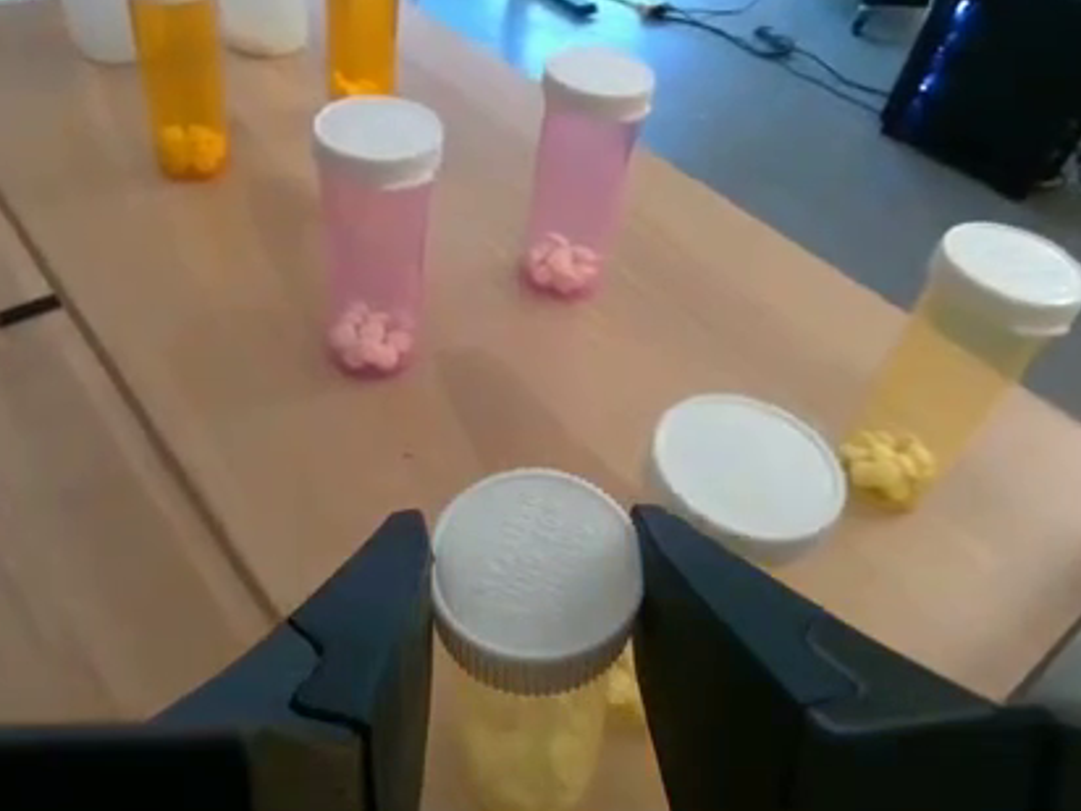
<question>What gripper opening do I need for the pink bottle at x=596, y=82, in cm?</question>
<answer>2.2cm</answer>
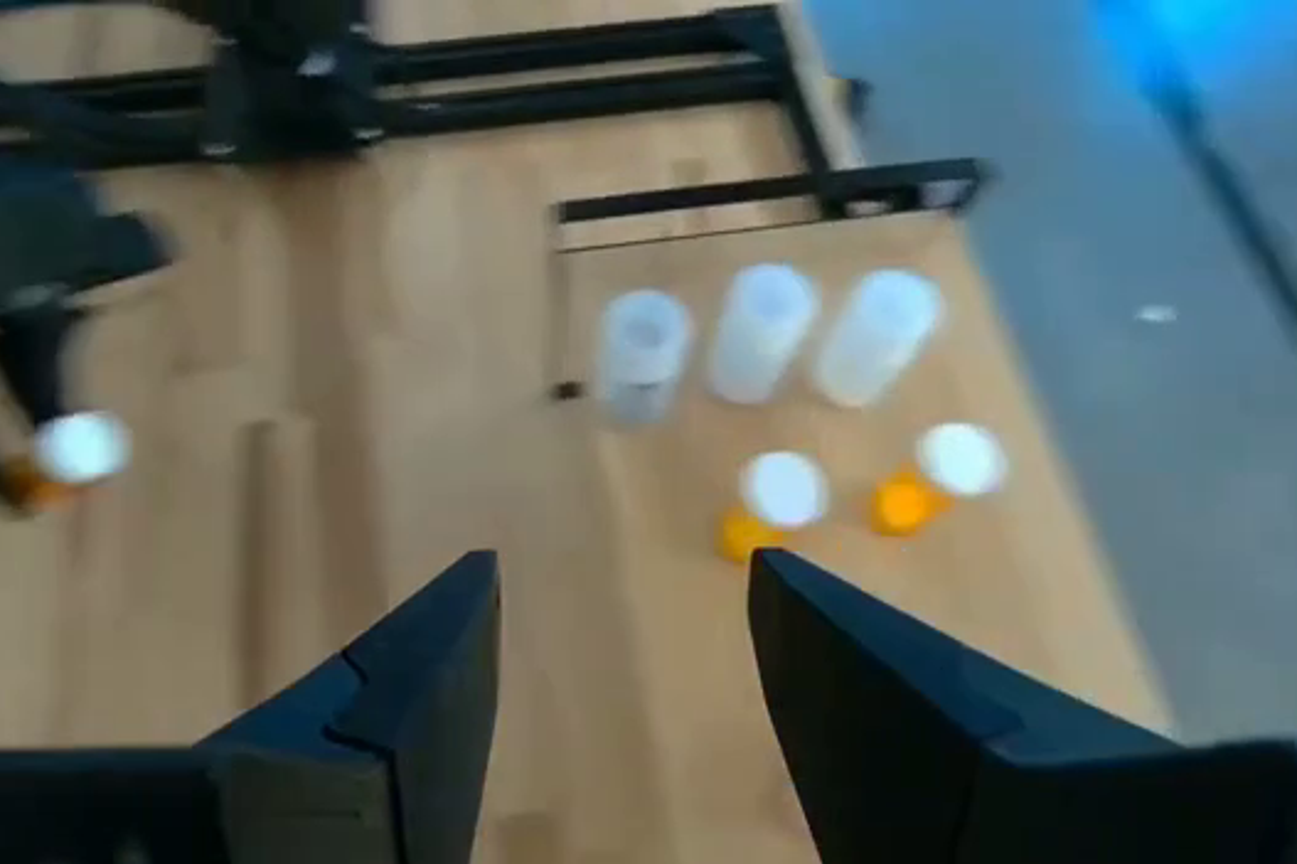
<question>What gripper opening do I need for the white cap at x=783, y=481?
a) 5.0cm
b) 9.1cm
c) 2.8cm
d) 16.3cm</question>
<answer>c</answer>
